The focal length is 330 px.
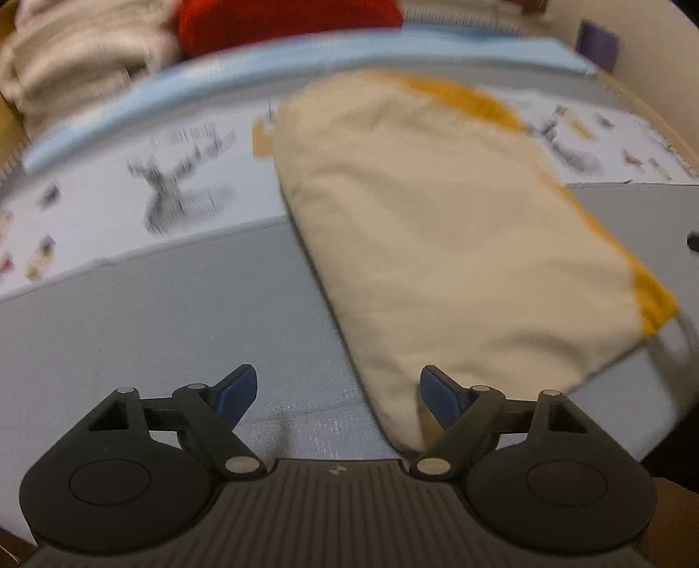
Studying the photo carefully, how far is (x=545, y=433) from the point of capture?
0.210 ft

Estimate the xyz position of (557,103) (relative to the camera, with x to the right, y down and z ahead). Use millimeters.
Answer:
(503, -434, 532)

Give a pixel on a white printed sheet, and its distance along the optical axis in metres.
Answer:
[131, 196], 0.379 metres

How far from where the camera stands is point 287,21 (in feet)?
1.846

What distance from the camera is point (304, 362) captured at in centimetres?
25.5

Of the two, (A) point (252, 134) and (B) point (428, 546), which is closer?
(B) point (428, 546)

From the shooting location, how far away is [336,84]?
290 millimetres

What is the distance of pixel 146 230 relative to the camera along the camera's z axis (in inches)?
13.37

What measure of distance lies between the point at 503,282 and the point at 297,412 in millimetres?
177

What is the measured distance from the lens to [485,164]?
0.854 ft

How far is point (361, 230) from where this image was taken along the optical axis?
0.729 ft

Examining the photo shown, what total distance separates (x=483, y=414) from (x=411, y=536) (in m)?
0.050

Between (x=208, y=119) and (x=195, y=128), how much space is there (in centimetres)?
3.1

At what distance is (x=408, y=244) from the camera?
217mm

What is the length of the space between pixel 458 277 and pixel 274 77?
0.602m

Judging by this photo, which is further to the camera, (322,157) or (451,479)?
(322,157)

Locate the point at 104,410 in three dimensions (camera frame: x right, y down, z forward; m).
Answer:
(-0.070, 0.035, 0.073)

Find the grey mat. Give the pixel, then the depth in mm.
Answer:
(184, 314), 280 mm
